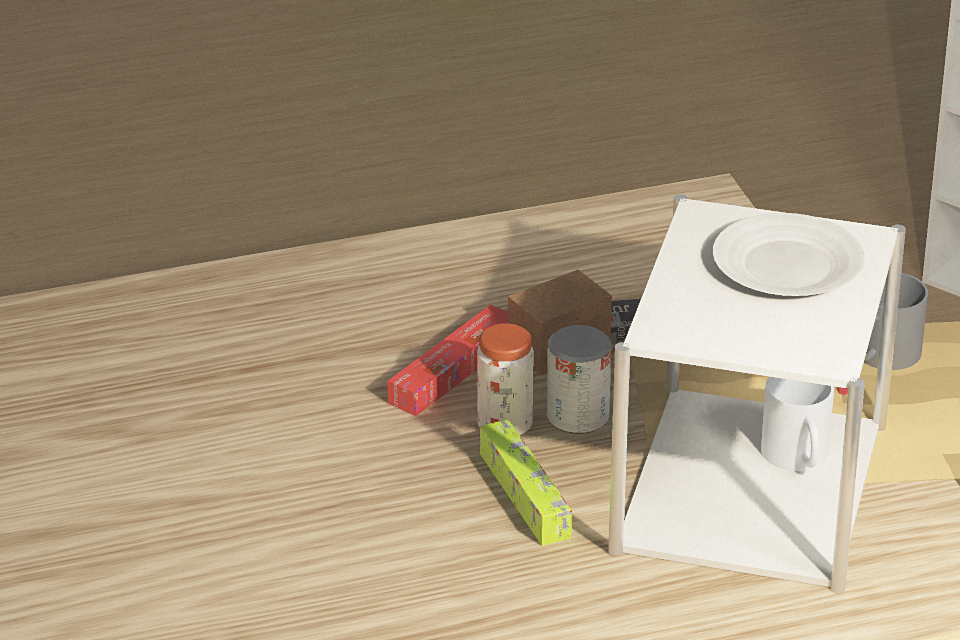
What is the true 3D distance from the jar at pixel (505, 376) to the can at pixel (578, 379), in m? 0.09
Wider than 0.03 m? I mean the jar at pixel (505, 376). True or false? True.
